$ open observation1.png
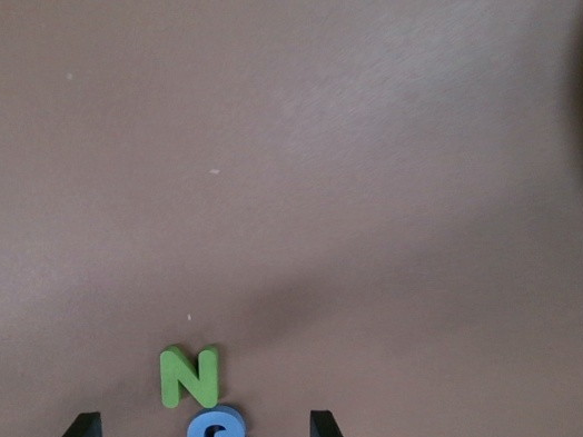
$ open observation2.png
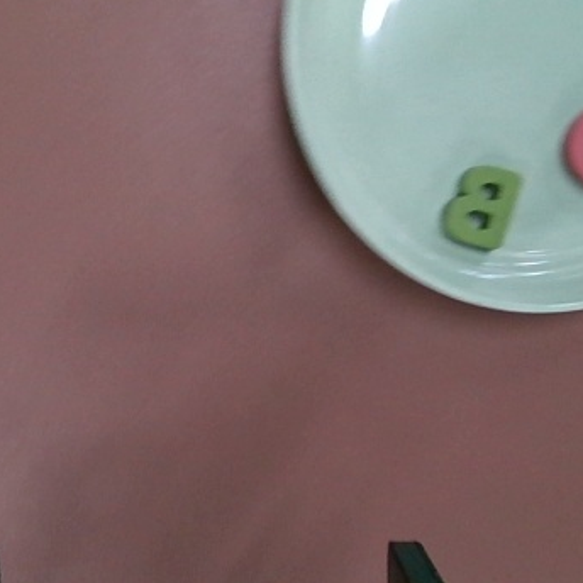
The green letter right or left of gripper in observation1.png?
Left

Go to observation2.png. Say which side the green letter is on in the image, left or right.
Right

